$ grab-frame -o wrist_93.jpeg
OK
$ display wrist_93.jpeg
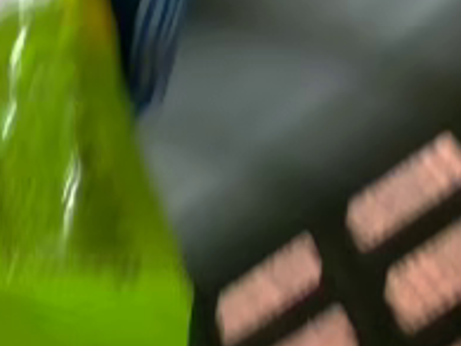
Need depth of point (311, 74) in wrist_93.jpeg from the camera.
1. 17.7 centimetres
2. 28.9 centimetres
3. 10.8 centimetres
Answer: 1. 17.7 centimetres
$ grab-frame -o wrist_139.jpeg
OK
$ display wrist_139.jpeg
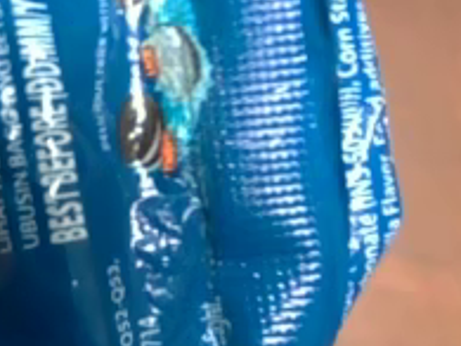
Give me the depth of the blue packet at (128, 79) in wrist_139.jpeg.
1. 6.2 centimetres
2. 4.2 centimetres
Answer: 1. 6.2 centimetres
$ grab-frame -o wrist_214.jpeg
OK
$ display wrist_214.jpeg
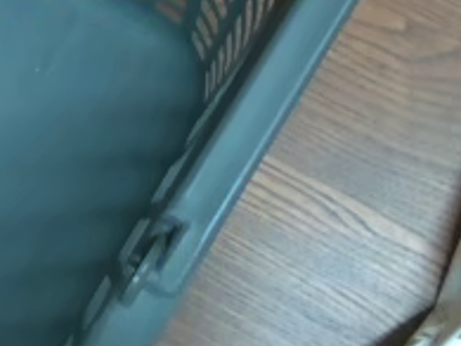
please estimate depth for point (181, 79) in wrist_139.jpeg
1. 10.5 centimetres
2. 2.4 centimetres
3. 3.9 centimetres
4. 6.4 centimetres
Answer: 4. 6.4 centimetres
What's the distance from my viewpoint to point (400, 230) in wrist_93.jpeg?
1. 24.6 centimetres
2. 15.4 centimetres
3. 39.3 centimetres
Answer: 2. 15.4 centimetres
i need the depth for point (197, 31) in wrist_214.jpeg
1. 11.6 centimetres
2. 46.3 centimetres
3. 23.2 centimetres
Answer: 2. 46.3 centimetres
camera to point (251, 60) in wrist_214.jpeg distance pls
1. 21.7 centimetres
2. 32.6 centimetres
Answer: 1. 21.7 centimetres
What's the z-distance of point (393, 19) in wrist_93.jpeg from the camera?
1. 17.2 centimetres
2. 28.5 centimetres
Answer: 1. 17.2 centimetres
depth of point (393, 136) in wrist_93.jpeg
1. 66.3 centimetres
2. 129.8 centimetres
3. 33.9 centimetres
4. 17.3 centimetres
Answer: 4. 17.3 centimetres
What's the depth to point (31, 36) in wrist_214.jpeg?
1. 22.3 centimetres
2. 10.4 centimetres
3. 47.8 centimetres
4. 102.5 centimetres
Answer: 3. 47.8 centimetres
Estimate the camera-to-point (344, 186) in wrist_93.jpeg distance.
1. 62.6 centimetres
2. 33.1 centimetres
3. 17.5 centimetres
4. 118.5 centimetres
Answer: 3. 17.5 centimetres
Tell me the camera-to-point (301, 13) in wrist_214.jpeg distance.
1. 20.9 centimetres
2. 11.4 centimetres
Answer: 1. 20.9 centimetres
